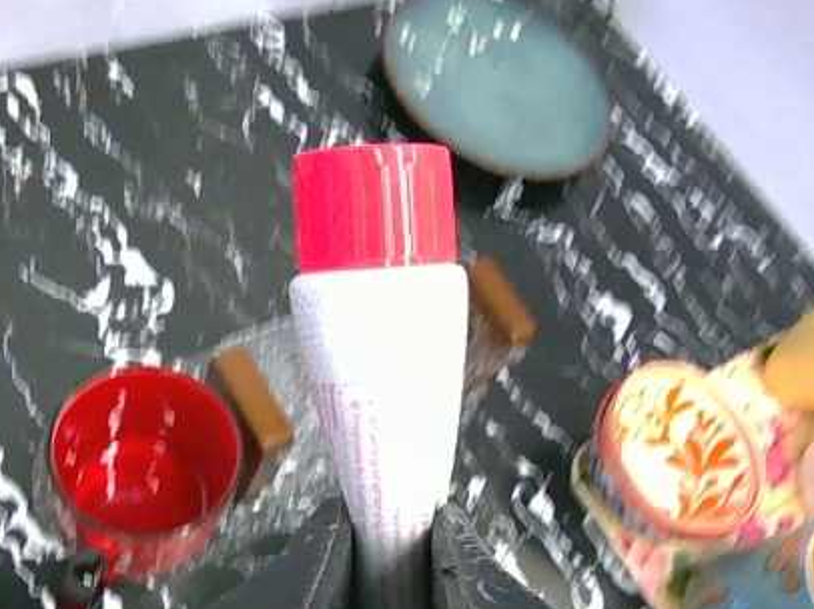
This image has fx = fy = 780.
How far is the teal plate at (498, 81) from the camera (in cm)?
68.5
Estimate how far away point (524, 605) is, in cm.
9.3
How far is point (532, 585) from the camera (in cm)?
49.7
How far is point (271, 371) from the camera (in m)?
0.427
